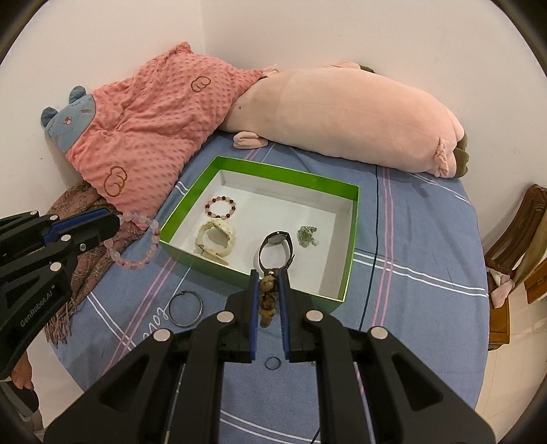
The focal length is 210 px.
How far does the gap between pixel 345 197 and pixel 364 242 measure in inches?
3.53

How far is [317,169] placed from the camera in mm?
468

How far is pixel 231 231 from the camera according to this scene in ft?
1.09

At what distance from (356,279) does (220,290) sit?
21.8 centimetres

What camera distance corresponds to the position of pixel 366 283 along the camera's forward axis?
1.016 ft

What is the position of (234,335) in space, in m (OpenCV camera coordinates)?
(-0.014, 0.043, 0.072)

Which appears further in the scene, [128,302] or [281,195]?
[281,195]

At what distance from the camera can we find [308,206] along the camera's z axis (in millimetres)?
402

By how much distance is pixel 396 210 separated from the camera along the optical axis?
399 mm

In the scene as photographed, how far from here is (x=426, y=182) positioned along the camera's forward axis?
455mm

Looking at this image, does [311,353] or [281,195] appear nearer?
[311,353]

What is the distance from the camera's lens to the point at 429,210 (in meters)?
0.40

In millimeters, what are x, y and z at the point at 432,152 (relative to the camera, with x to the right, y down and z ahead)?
(380, -165, 365)

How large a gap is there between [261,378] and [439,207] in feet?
1.75

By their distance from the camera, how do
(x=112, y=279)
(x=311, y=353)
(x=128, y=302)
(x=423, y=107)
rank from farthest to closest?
(x=423, y=107) > (x=112, y=279) > (x=128, y=302) > (x=311, y=353)

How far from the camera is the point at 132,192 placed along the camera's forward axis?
1.091ft

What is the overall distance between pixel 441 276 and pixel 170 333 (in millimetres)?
444

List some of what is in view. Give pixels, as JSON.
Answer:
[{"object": "brown bead bracelet", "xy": [267, 297]}, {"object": "thin metal bangle", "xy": [185, 309]}, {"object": "pink bead bracelet", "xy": [136, 239]}, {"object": "small ring", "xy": [272, 363]}, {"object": "cream bracelet", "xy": [215, 240]}]
